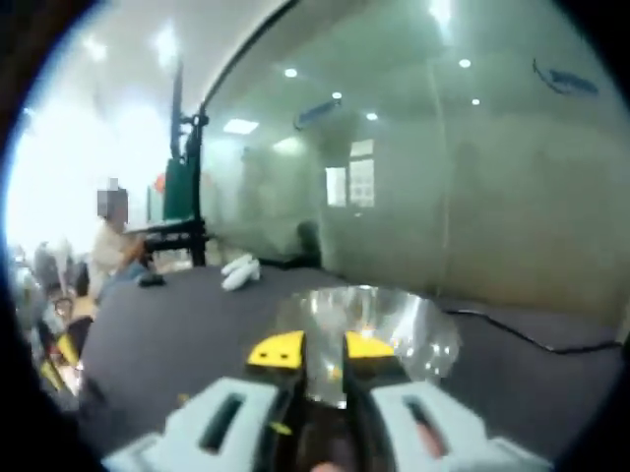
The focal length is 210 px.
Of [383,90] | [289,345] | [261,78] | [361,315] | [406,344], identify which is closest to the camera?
[289,345]

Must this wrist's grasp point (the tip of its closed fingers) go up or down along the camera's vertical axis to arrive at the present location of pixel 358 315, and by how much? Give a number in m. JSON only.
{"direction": "down", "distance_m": 0.036}

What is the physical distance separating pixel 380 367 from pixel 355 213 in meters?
0.55

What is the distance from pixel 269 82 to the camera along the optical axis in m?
0.81

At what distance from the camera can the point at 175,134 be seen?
0.48 metres

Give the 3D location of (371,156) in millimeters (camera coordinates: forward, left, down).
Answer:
(519, -131, -220)

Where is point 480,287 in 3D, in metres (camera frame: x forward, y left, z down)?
(0.357, -0.356, 0.113)

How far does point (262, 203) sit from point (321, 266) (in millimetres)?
458

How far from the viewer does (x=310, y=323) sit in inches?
8.36

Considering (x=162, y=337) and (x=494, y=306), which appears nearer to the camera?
(x=162, y=337)

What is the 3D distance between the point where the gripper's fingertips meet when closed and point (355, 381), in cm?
6.6

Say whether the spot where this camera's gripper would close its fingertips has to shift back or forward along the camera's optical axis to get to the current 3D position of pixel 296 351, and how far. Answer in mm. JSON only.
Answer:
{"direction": "back", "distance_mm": 46}

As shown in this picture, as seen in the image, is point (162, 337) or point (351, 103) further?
point (351, 103)

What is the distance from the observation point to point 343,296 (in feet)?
0.81

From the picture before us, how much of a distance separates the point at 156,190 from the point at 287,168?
3593 mm

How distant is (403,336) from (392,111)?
20.12 inches

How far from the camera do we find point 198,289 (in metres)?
0.48

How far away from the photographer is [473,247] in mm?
365

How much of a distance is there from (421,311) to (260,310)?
316 mm

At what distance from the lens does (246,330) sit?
1.042 feet

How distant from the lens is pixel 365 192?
557 mm

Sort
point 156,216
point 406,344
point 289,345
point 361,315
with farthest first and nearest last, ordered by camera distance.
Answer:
point 156,216
point 361,315
point 406,344
point 289,345

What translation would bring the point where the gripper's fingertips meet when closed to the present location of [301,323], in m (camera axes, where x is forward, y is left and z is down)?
(0.082, 0.034, 0.037)

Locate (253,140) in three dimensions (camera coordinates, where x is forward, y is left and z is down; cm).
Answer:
(95.5, 36.5, -51.3)

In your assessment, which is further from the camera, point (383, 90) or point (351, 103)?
point (351, 103)

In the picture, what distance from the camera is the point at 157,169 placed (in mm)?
2673

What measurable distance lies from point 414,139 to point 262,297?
1.725 feet
